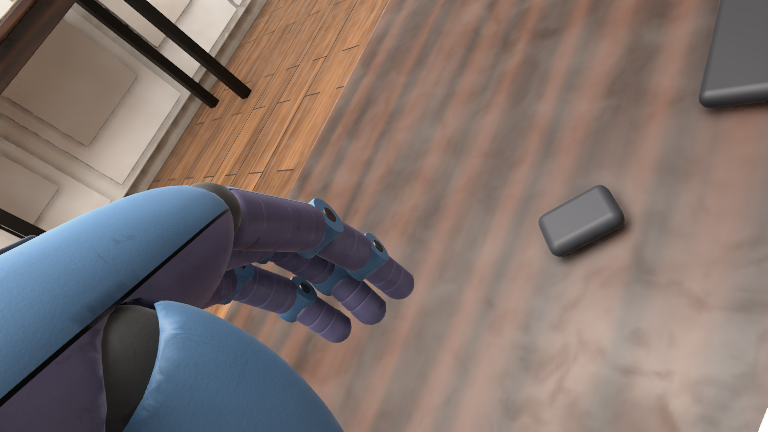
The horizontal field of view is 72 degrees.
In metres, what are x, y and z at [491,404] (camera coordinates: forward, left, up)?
(0.320, -0.065, -0.114)

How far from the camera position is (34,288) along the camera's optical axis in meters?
0.074

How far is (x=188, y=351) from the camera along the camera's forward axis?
0.266ft

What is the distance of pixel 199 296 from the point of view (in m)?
0.108

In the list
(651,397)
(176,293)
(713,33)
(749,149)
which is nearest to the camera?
(176,293)

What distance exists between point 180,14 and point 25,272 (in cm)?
275.6

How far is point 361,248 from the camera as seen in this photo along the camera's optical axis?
0.653ft

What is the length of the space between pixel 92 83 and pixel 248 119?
2.367 feet

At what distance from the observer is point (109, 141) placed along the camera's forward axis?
230.0cm

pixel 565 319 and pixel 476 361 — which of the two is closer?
pixel 565 319

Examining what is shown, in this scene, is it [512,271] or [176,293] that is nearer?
[176,293]

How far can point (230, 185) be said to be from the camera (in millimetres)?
1890

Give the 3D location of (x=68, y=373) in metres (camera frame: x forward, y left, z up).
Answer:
(0.069, 0.041, -0.021)

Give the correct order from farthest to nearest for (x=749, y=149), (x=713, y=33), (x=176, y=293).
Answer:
(x=713, y=33) > (x=749, y=149) > (x=176, y=293)

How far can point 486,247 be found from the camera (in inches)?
15.24

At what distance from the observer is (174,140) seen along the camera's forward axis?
2.554 metres

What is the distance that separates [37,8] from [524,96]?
6.260 ft

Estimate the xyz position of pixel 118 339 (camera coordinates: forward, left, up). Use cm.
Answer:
(7.9, 4.0, -1.8)

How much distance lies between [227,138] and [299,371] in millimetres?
1863

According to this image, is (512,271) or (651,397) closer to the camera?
(651,397)

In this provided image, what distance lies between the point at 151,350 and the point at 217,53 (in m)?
2.875

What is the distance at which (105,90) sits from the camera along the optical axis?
227.2 cm

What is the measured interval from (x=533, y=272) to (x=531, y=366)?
64 millimetres
